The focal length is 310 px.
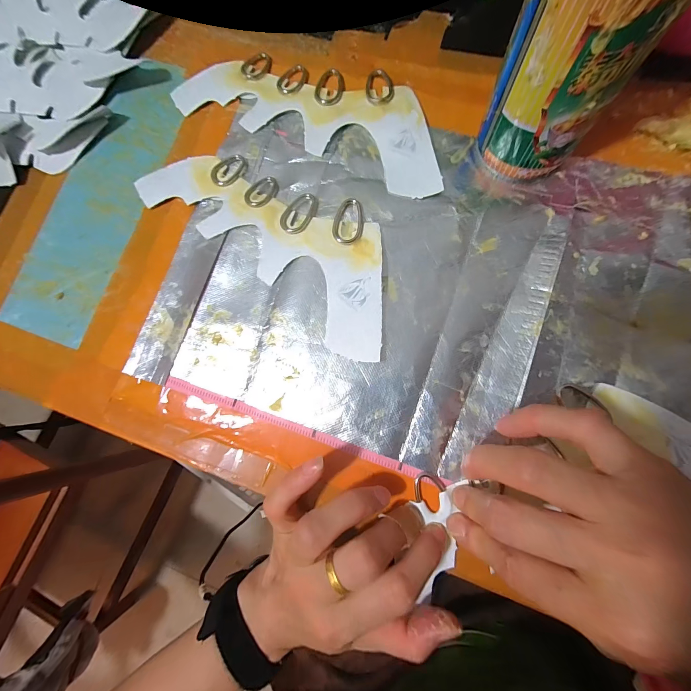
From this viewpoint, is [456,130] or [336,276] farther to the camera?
[456,130]

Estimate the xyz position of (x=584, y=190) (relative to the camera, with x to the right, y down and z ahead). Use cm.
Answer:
(16.3, -10.6, 21.3)

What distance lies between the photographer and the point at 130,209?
24.2 centimetres

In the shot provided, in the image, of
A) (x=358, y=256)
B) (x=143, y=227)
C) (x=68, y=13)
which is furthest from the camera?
(x=68, y=13)

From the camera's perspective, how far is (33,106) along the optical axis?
0.25 m

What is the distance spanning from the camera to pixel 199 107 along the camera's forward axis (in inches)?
9.78

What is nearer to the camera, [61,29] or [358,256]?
[358,256]

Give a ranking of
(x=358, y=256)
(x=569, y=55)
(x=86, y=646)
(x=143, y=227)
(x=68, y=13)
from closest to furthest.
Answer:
(x=569, y=55) → (x=358, y=256) → (x=143, y=227) → (x=68, y=13) → (x=86, y=646)

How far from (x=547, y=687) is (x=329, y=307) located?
12.66 inches

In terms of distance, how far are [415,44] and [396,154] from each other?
0.10 meters

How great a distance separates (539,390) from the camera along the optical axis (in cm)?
19.6

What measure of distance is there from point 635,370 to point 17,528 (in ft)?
2.60

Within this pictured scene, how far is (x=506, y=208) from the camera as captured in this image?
0.707 ft

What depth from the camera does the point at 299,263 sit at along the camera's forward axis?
217mm

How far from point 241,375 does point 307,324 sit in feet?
0.19

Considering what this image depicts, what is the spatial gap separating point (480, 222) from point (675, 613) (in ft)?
0.68

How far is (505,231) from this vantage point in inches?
8.44

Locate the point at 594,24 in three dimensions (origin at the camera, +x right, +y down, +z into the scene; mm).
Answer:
(104, -134, 130)

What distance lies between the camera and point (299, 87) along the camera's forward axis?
24.1 cm

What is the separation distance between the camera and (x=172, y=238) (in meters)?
0.23

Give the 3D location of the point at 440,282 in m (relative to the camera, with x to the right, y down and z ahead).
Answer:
(0.065, -0.043, 0.213)

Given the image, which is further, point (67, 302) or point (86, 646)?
point (86, 646)

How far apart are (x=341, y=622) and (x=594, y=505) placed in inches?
5.22
